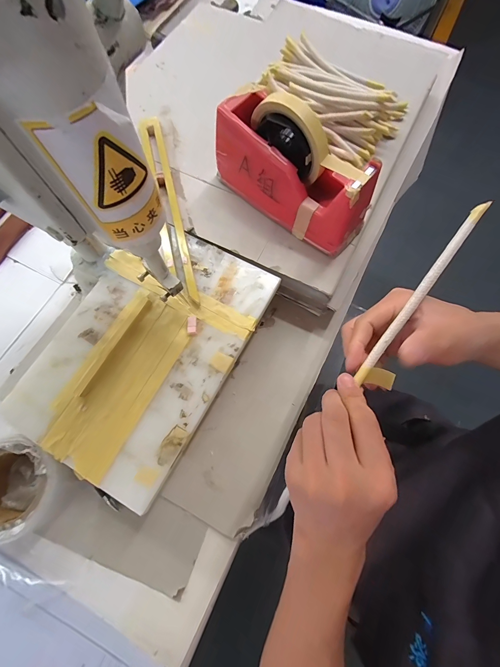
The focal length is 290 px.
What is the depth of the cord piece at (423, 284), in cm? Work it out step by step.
Endpoints: (484, 202), (356, 382)
Physical span ≈ 19.4 cm
Apparent span = √((484 - 356)² + (382 - 202)²) = 221 px
Depth = focal length × physical span / apparent span = 290 × 19.4 / 221 = 25.5 cm
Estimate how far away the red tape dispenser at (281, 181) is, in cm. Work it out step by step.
Endpoints: (215, 120), (367, 210)
Physical span ≈ 20.7 cm
Apparent span = √((367 - 215)² + (210 - 120)²) = 177 px
Depth = focal length × physical span / apparent span = 290 × 20.7 / 177 = 33.9 cm
